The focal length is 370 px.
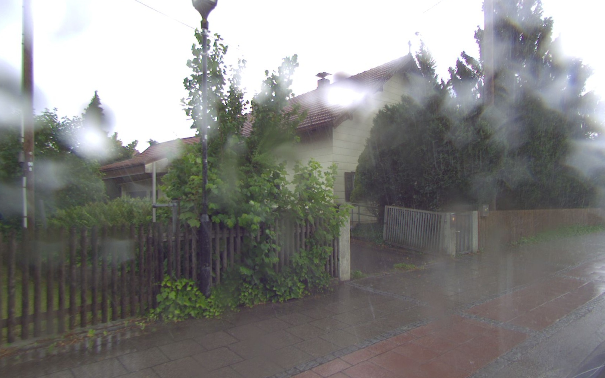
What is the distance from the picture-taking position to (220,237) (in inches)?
192

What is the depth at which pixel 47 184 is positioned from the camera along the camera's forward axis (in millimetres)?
8986

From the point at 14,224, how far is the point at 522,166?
1697cm

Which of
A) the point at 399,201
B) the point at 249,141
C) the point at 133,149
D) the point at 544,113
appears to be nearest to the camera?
the point at 249,141

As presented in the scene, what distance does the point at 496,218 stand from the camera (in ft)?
35.5

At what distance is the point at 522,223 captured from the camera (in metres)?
12.1

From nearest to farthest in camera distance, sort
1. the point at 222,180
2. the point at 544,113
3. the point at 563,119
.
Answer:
the point at 222,180
the point at 544,113
the point at 563,119

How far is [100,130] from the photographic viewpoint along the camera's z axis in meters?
33.7

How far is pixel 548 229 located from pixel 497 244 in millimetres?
4400

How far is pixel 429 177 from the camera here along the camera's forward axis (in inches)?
400

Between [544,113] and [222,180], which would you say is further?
[544,113]

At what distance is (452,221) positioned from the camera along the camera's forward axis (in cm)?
900

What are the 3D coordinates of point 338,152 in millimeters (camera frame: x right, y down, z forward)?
(1306, -1294, 13799)

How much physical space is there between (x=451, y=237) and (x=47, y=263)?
8.42 m

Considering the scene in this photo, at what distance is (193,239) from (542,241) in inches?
483

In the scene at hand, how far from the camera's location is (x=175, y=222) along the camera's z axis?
4.96 metres

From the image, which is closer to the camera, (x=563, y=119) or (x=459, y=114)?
(x=459, y=114)

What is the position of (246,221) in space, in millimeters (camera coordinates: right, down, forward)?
(-718, 395, 4688)

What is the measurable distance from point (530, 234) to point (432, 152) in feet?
17.5

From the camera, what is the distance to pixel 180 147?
546 centimetres

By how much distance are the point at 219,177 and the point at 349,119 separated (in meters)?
10.3

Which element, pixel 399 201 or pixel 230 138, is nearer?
pixel 230 138

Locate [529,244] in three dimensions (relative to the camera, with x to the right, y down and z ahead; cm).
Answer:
(708, 169, 1196)
